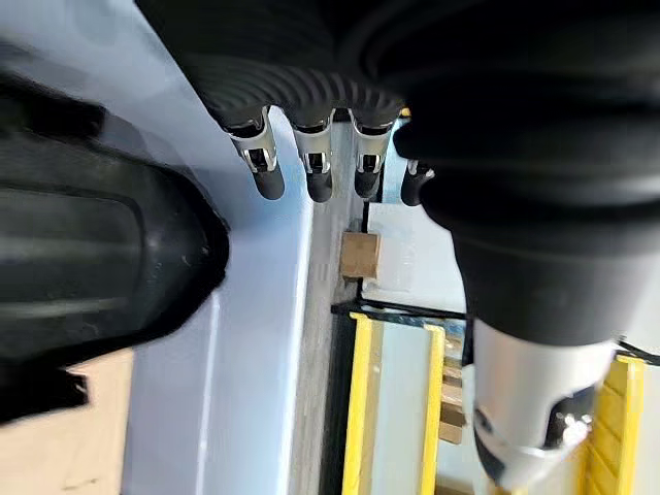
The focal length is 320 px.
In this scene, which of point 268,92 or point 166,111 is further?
point 166,111

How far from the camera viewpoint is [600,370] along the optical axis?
0.064 m

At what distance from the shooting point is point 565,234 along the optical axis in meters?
0.051

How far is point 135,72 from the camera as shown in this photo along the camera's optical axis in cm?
15.8

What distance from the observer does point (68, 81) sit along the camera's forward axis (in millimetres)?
156

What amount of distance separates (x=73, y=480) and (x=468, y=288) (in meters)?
0.196

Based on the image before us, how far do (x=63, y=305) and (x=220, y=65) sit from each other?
0.172 m

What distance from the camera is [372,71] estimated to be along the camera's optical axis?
6.4 centimetres

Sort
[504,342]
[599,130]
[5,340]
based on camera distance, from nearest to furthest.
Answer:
[599,130]
[504,342]
[5,340]

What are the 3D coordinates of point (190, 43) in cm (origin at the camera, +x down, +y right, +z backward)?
(-4.7, -3.1, -6.8)

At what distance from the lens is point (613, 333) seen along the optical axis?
0.192 ft

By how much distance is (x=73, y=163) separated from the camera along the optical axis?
0.591 ft

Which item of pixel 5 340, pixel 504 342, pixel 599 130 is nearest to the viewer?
pixel 599 130

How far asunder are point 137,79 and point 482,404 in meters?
0.203

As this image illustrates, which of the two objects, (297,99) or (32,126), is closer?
(297,99)

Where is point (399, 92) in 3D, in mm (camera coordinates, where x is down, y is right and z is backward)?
(-34, 12, -64)

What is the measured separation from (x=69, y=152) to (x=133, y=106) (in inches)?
1.72

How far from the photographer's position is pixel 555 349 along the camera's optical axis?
61 millimetres

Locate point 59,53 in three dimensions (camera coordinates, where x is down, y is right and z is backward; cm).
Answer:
(-9.4, -12.3, -14.1)

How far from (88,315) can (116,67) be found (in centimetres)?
13.2

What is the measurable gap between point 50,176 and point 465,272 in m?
0.211

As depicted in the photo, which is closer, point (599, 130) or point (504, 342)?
point (599, 130)

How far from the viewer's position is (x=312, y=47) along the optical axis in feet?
0.211
